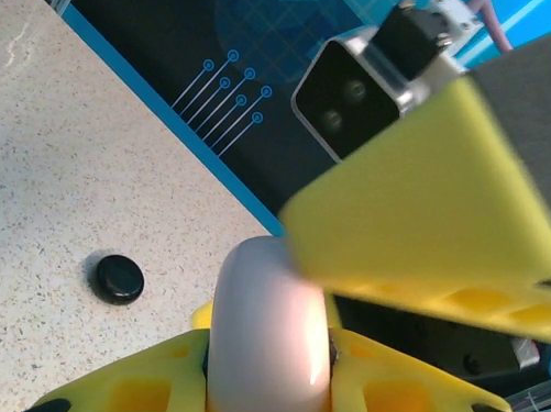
in the picture how much farther away the spot at pixel (255, 7) is than the spot at pixel (195, 388)
roughly 537 millimetres

Please verify whether the lens is less than 100 millimetres from the spot at pixel (363, 330). (Y/N)
N

Depth to the spot at pixel (157, 49), please.
roughly 665 millimetres

I want to know how far the spot at pixel (409, 152) is from the camera.
roughly 66 millimetres

Please tell me the depth of the spot at pixel (34, 159) as seen from the camera.
roughly 417 millimetres

i need the depth for the spot at pixel (68, 93)
roughly 515 millimetres

